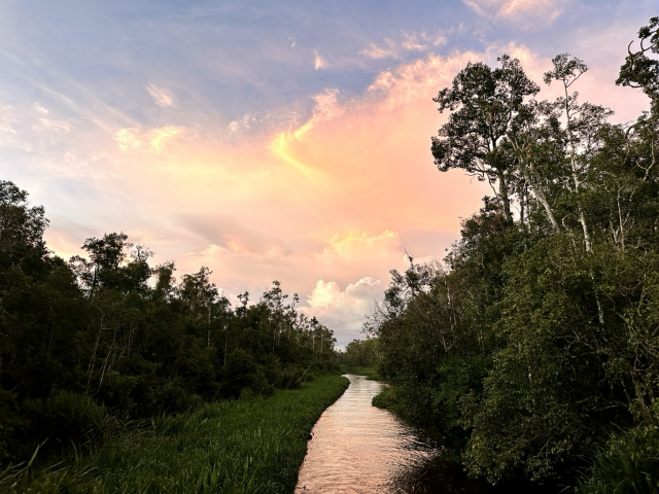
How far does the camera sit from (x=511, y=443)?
10484mm

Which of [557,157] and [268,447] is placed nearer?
[268,447]

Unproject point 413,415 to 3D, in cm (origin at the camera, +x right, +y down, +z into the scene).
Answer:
(520, 1042, 2133)

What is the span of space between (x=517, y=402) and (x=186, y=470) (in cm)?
1018

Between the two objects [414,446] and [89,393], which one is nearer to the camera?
[89,393]

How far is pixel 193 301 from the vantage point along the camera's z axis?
4606cm

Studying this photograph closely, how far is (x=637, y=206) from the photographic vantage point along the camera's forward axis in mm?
14859

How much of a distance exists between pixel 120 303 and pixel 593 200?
2370cm

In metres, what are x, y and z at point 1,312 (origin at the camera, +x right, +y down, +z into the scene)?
(-9.97, 1.99, 10.47)

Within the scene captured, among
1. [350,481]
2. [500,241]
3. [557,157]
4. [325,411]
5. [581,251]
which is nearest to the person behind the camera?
[581,251]

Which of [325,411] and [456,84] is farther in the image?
[325,411]

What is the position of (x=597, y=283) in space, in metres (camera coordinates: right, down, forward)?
(7.56, 1.03, 9.71)

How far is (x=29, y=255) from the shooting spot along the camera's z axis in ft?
58.0

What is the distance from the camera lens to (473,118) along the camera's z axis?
25.3 m

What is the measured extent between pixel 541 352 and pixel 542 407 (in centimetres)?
169

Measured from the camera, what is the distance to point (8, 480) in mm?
7414

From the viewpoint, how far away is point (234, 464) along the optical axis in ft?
37.0

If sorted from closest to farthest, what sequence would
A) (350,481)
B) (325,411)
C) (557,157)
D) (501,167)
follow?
(350,481) < (557,157) < (501,167) < (325,411)

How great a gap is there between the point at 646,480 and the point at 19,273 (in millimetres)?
19730

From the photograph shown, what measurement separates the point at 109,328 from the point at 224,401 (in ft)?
34.4

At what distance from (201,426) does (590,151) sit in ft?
88.9

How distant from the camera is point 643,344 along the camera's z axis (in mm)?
8367

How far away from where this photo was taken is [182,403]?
807 inches
